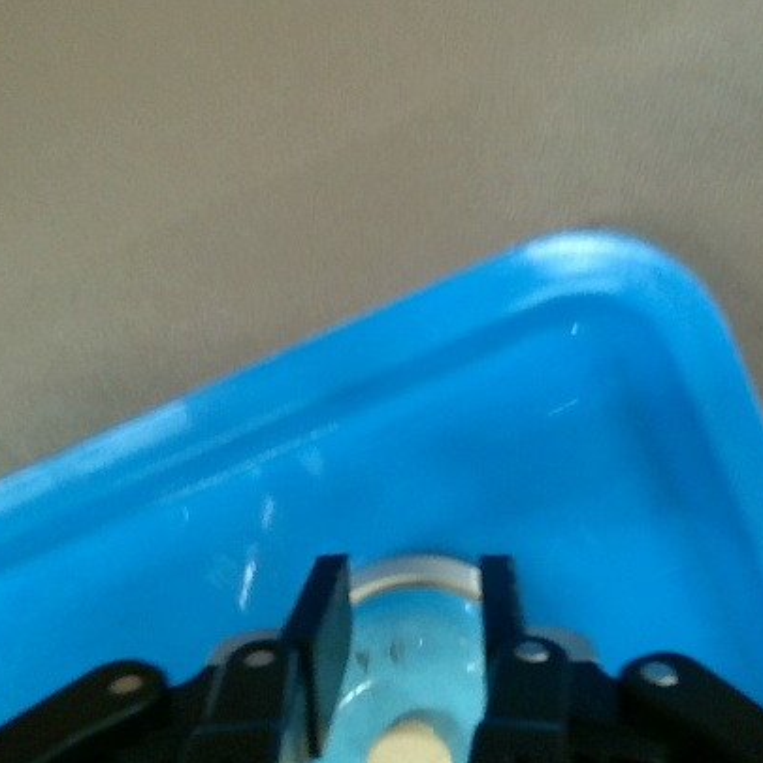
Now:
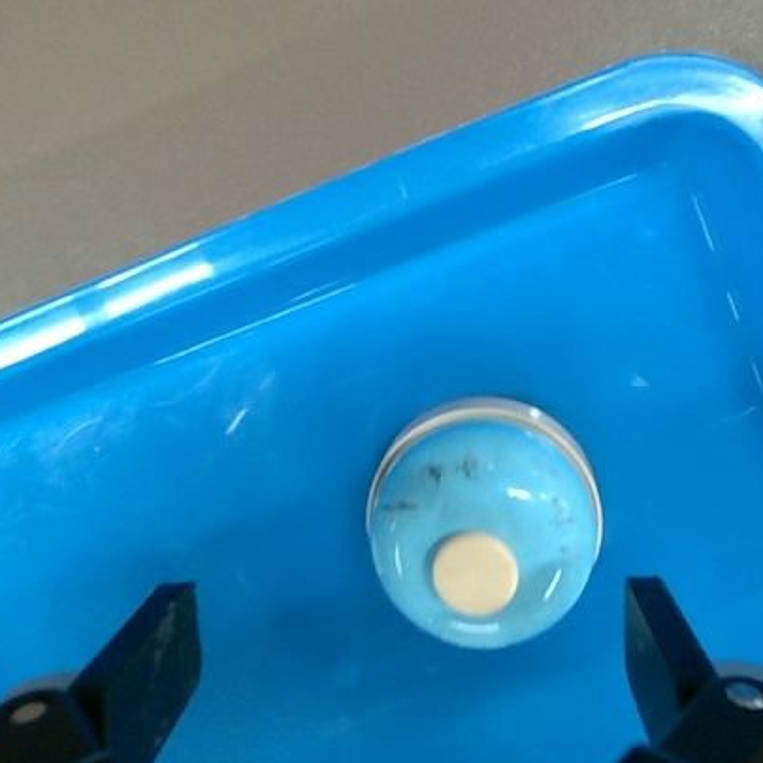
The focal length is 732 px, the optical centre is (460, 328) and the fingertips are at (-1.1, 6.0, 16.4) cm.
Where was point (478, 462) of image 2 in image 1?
[405, 645]
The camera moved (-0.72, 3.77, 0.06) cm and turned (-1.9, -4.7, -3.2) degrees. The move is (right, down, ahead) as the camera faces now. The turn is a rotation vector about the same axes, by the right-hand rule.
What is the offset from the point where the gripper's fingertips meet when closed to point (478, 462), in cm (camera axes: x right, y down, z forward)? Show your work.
Match in image 1: (405, 645)
Lens distortion: small
Corrected for the turn = (405, 645) rotated by (1.9, 4.7, 3.2) degrees = (449, 614)
Shift in y = 614 - 462 = 152 px
Pixels from centre = 614 - 328 = 286 px
Depth = (focal length * move down - pixels from centre * move ahead) / shift = (732 * 3.77 - 286 * 0.06) / 152 = (2759.64 - 17.16) / 152 = 2742.48 / 152 = 18.0 cm
Right of the camera = (x - centre x) * depth / focal length = (478 - 460) * 18.0 / 732 = 0.4 cm
Down from the camera = (y - centre y) * depth / focal length = (462 - 328) * 18.0 / 732 = 3.3 cm
From the fingertips = (right, down, depth) - fingertips = (0.4, 3.3, 18.0) - (-1.1, 6.0, 16.4) = (1.5, -2.7, 1.6) cm
Between the fingers? no
